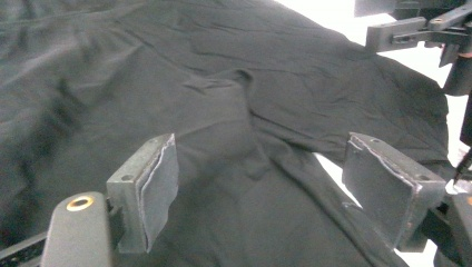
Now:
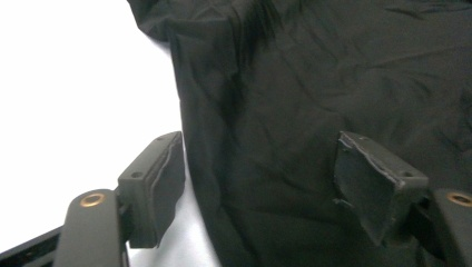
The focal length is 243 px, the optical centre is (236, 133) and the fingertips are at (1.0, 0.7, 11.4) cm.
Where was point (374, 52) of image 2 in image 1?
[179, 124]
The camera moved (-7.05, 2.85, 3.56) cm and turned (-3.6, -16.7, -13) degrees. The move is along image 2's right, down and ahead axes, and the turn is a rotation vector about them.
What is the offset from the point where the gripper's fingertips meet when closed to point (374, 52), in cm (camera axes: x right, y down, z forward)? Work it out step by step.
Same point in image 1: (179, 124)
Lens distortion: small
Corrected for the turn = (179, 124) rotated by (3.6, 16.7, 13) degrees = (255, 105)
Parallax in x = 255 − 374 = -119 px
Pixels from centre = 255 − 236 = 19 px
Depth = (focal length × move right − pixels from centre × move ahead) / parallax = (243 × (-7.05) − 19 × 3.56) / (-119) = (-1713.15 − 67.64) / (-119) = -1780.79 / (-119) = 15.0 cm
Right of the camera ≈ 8.7 cm
Down from the camera ≈ -5.1 cm
From the fingertips = (right, down, depth) − fingertips = (8.7, -5.1, 15.0) − (1.0, 0.7, 11.4) = (7.7, -5.8, 3.6) cm
Is that point where the fingertips would close? no
